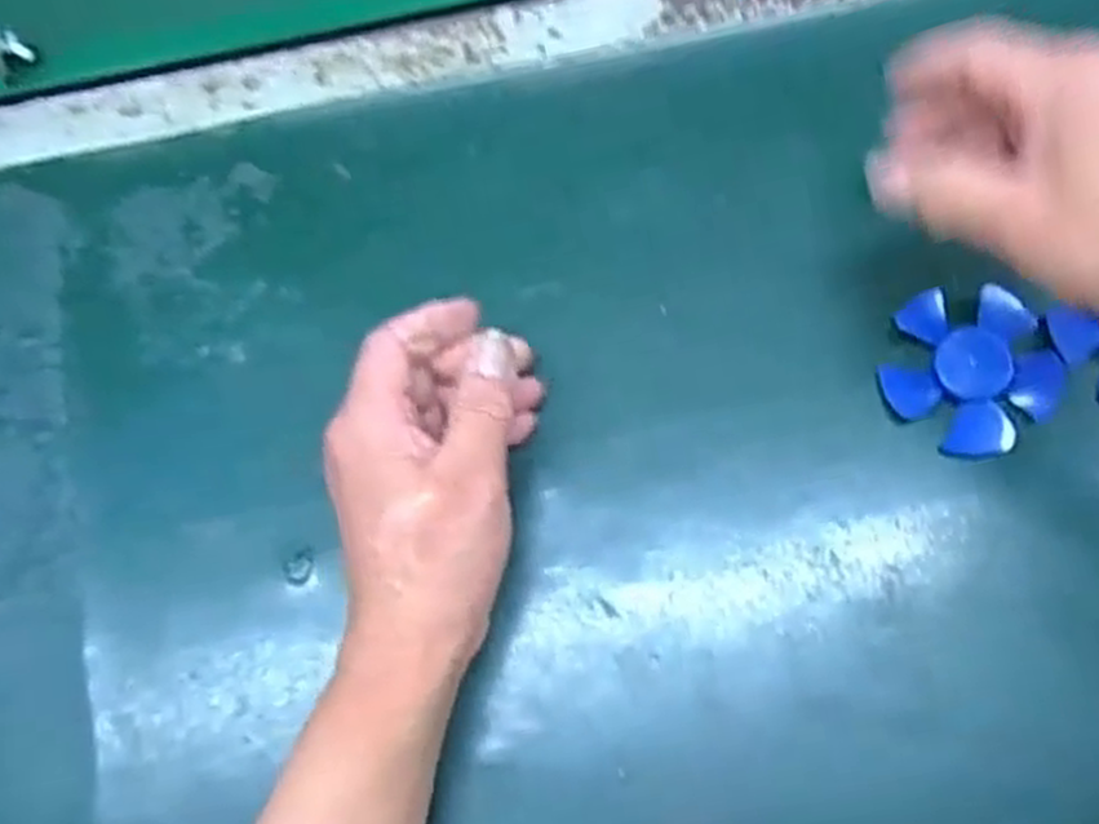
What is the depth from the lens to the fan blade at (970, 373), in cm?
42.9
